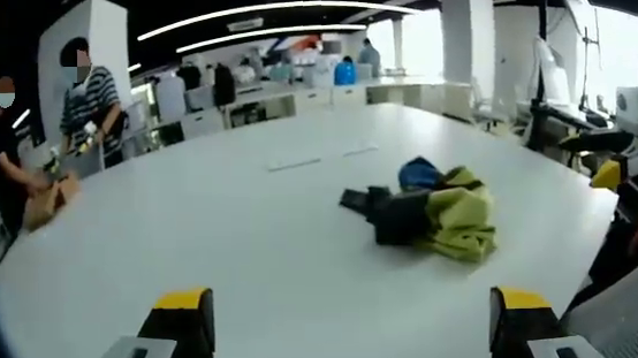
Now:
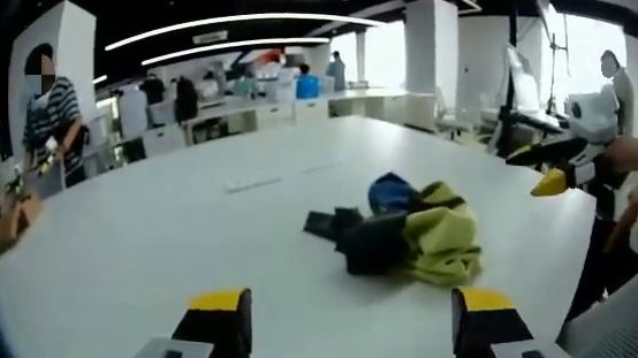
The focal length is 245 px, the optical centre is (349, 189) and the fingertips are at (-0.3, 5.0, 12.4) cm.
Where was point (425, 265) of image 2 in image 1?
[444, 239]
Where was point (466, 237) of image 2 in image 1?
[481, 216]
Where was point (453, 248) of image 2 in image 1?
[468, 225]
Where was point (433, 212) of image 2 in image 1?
[453, 191]
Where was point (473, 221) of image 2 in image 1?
[488, 202]
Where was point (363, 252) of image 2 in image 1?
[390, 225]
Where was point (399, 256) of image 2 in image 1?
[422, 230]
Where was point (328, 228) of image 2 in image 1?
[361, 204]
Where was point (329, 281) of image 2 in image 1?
[359, 251]
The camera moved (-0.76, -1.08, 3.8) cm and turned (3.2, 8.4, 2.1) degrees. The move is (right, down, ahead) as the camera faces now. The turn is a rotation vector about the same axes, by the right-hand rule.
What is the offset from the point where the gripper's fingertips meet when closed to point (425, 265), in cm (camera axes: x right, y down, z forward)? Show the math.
Match in image 1: (444, 239)
Lens distortion: too large to triangulate
Depth ≈ 26.1 cm
Right of the camera ≈ 8.7 cm
Down from the camera ≈ 8.7 cm
From the fingertips = (right, down, depth) − fingertips = (8.7, 8.7, 26.1) − (-0.3, 5.0, 12.4) = (9.0, 3.7, 13.7) cm
Between the fingers? no
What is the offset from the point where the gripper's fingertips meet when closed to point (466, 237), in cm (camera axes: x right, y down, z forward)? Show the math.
Match in image 1: (481, 216)
Lens distortion: too large to triangulate
Depth ≈ 24.8 cm
Right of the camera ≈ 13.2 cm
Down from the camera ≈ 5.4 cm
From the fingertips = (right, down, depth) − fingertips = (13.2, 5.4, 24.8) − (-0.3, 5.0, 12.4) = (13.5, 0.4, 12.4) cm
Between the fingers? no
